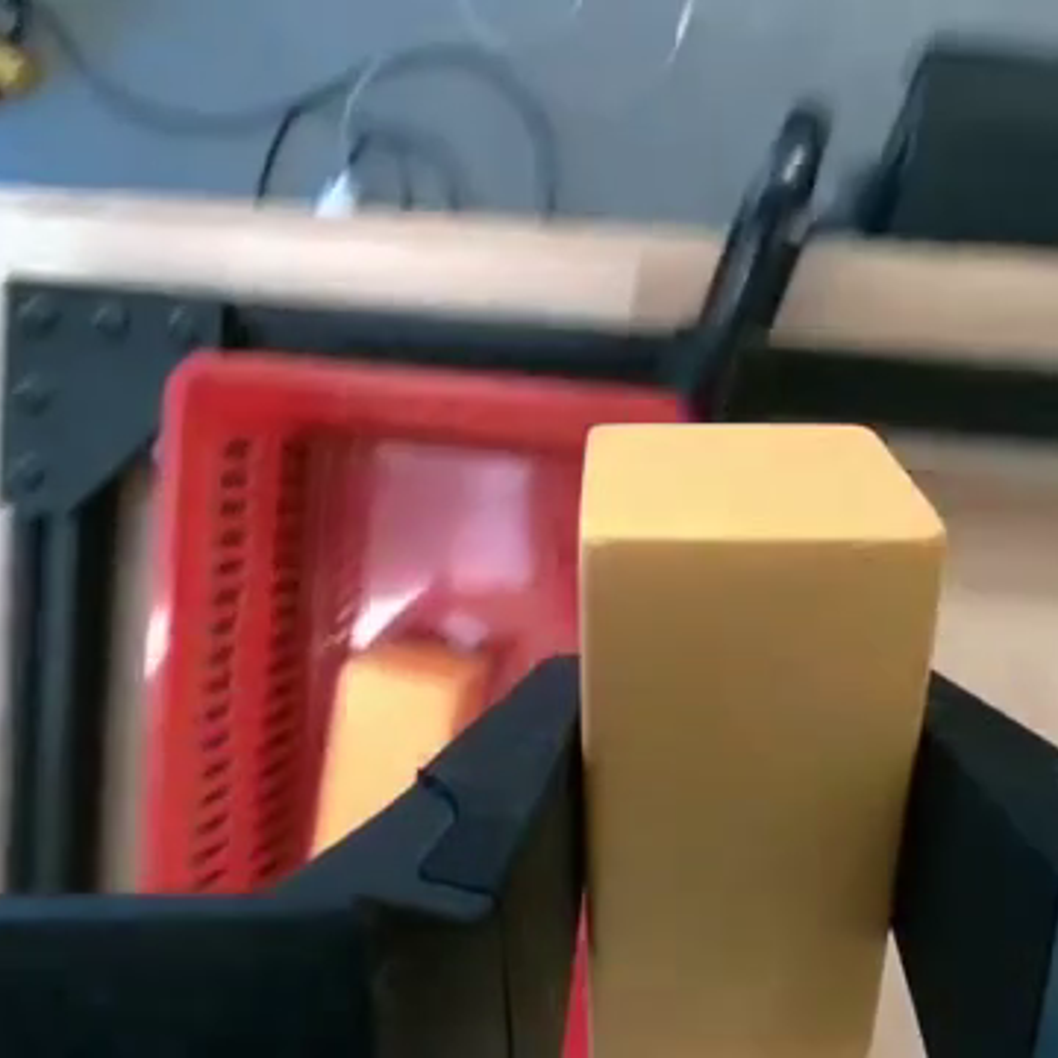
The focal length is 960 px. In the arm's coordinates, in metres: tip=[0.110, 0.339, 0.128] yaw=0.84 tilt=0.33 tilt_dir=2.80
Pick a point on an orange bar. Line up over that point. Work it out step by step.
Orange bar: at (753, 706)
Going straight down, the gripper lands at: (723, 704)
Offset right in the image ~ 0.004 m
Offset up in the image ~ 0.006 m
Image right, in the arm's axes = (cos(yaw), sin(yaw)) = (cos(0.84), sin(0.84)) = (0.667, 0.745)
Image up, in the arm's axes = (-sin(yaw), cos(yaw)) = (-0.745, 0.667)
Move = offset right * image right + offset up * image up = 0.004 * (0.667, 0.745) + 0.006 * (-0.745, 0.667) = (-0.002, 0.007) m
New position = tip + move = (0.110, 0.339) + (-0.002, 0.007) = (0.108, 0.346) m
Distance to move = sqrt((-0.002)**2 + 0.007**2) = 0.007 m
Lined up before moving (within 0.02 m)? 0.007 < 0.02, so yes
